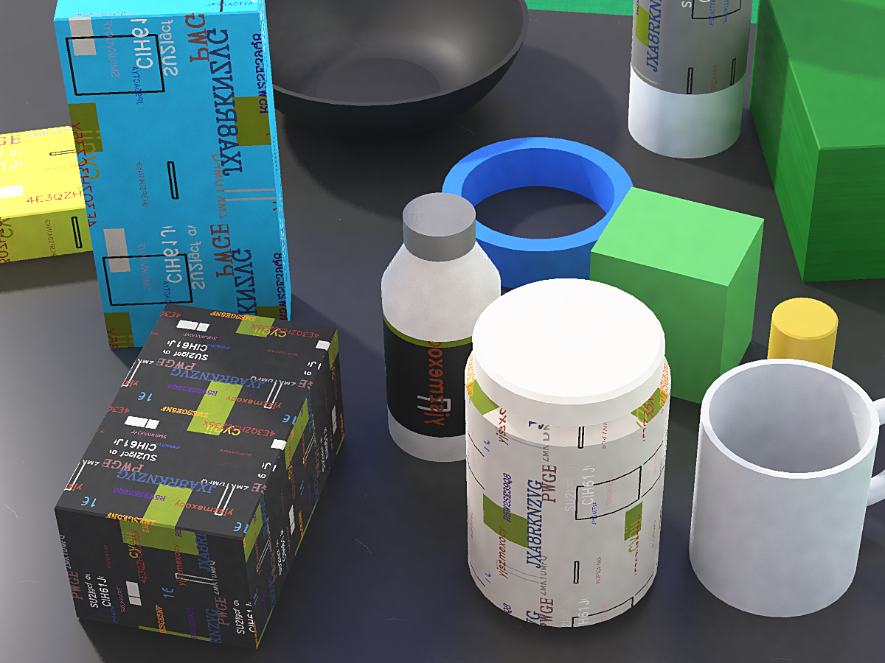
depth of the block seen at (x=686, y=280) (millimetres): 855
estimated depth of the box seen at (x=176, y=157) (millimetres): 864
the bottle seen at (x=434, y=324) depth (millimetres): 820
depth of the point at (x=471, y=345) (millimetres): 831
direct distance the box seen at (x=176, y=157)–the bottle seen at (x=434, y=324) (millimetres): 141
